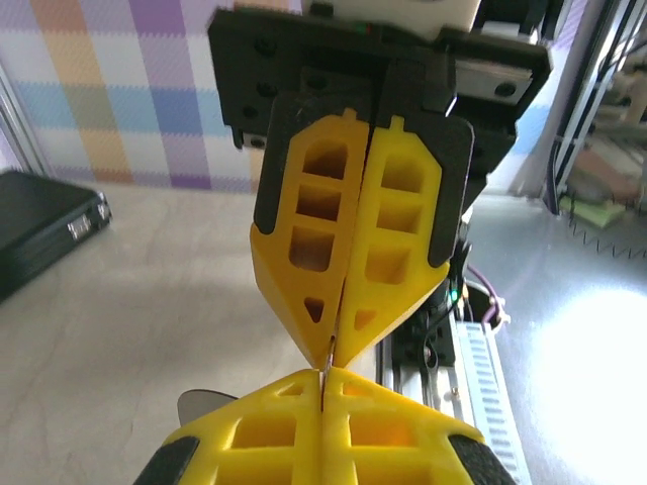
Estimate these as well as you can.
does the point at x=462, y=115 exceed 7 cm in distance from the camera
yes
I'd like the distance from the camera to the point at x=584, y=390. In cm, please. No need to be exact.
Roughly 42 cm.
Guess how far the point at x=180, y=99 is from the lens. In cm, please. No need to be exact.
I'd estimate 73 cm.
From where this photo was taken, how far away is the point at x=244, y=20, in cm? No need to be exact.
Approximately 11 cm.
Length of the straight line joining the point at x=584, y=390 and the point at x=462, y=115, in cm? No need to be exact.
43 cm or so.
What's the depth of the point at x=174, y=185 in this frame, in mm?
About 846 mm from the camera.
